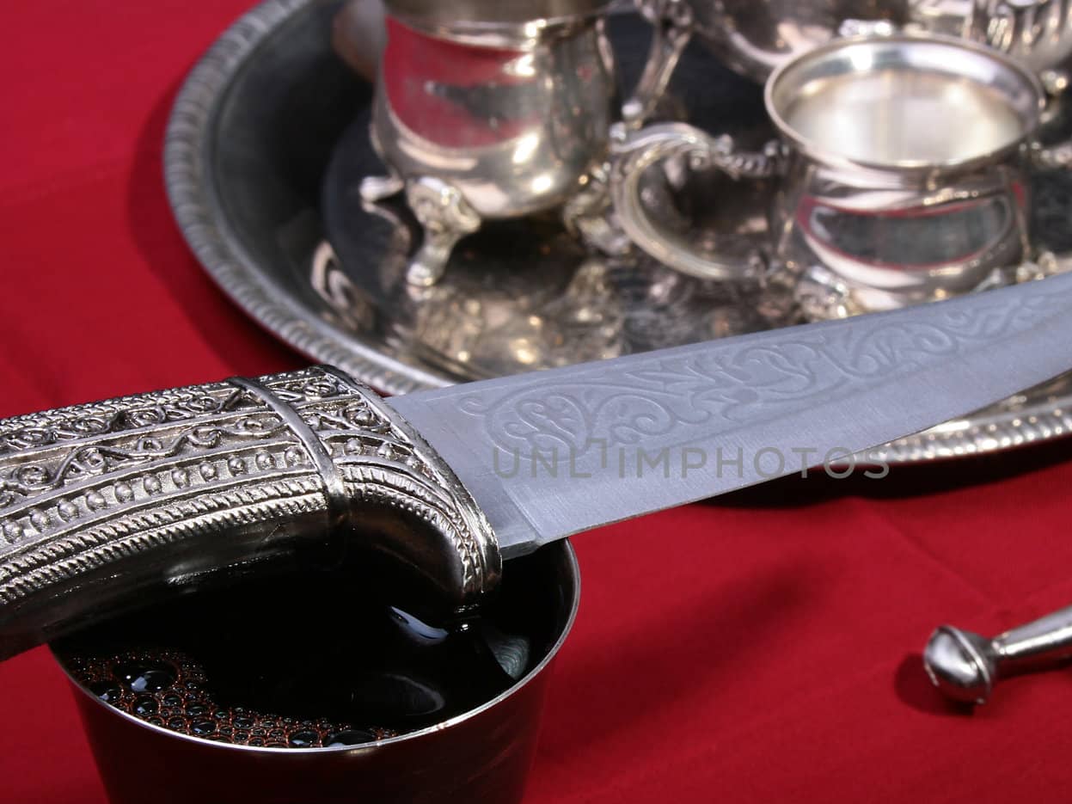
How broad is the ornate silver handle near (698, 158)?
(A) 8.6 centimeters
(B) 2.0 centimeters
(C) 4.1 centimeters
C
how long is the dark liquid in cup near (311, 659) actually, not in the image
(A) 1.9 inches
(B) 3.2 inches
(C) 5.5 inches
B
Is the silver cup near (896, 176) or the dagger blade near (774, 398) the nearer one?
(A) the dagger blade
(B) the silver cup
A
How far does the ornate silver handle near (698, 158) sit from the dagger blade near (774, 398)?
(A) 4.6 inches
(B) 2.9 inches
A
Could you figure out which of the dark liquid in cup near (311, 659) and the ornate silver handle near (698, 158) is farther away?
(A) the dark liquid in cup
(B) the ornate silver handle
B
